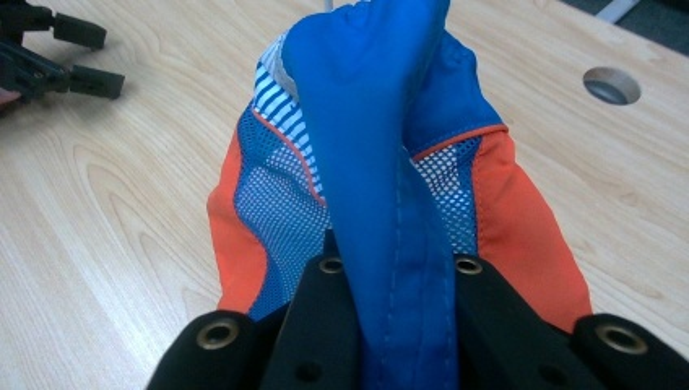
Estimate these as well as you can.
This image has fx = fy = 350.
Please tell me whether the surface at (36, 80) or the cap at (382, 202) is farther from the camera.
The surface at (36, 80).
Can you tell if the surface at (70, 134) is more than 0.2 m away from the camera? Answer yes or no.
Yes.
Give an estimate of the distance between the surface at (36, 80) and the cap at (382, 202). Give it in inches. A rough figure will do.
About 13 in.
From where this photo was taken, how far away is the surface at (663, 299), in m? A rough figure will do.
About 0.24 m.
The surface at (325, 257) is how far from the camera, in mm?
About 84 mm.
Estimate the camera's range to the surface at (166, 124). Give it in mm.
About 319 mm.
